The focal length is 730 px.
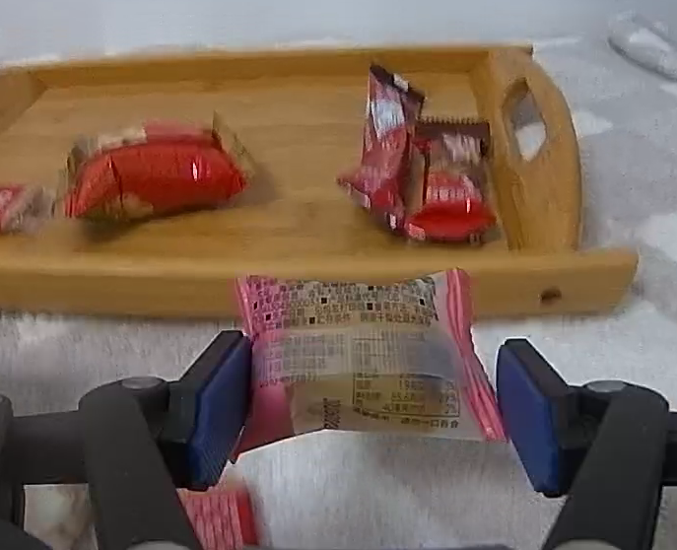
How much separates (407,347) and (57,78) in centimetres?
43.8

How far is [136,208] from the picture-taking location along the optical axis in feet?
1.050

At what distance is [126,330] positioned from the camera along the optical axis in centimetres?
28.5

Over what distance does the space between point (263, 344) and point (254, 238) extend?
17.8cm

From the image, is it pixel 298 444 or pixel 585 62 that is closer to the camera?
pixel 298 444

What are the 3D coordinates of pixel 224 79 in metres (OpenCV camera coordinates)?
(-0.078, -0.131, 0.481)

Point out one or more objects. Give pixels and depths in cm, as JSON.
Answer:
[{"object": "pink wrapped cake", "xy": [368, 354], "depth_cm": 14.2}]

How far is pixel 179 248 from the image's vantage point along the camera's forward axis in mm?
314

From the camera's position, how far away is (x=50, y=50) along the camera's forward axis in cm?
68.5

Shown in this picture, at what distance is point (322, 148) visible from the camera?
0.385 meters

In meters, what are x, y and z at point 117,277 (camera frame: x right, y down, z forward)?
(-0.084, 0.002, 0.273)

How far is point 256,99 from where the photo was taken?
447 millimetres

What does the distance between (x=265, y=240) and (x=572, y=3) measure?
44.8 centimetres

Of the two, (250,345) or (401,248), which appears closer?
(250,345)

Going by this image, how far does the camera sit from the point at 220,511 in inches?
8.21

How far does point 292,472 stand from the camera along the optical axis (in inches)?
8.96

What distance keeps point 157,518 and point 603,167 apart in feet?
1.152

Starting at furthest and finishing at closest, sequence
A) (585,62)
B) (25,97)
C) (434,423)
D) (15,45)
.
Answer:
(15,45), (585,62), (25,97), (434,423)
